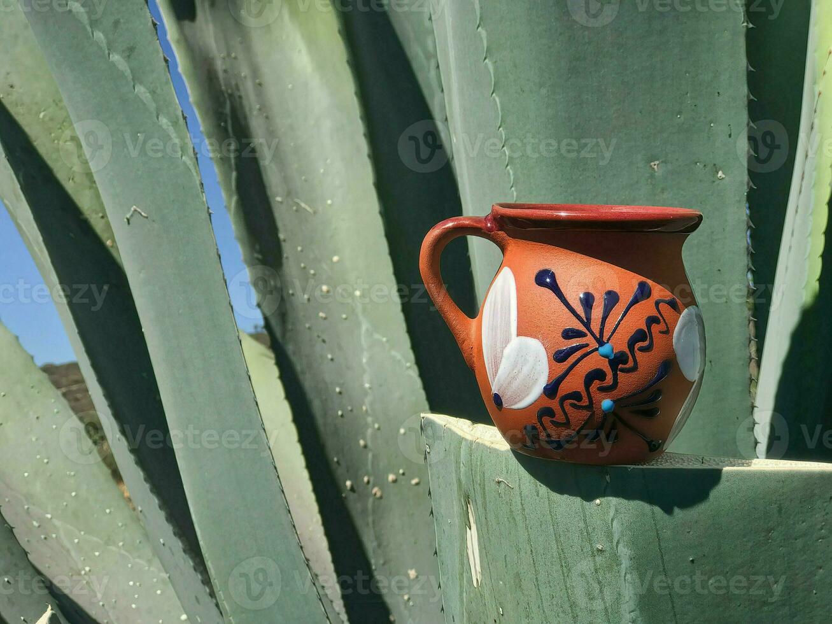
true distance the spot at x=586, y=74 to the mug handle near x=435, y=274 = 10.5 cm
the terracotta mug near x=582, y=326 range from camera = 39.4 cm
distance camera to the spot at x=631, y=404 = 39.7 cm
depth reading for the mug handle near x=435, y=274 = 43.7 cm
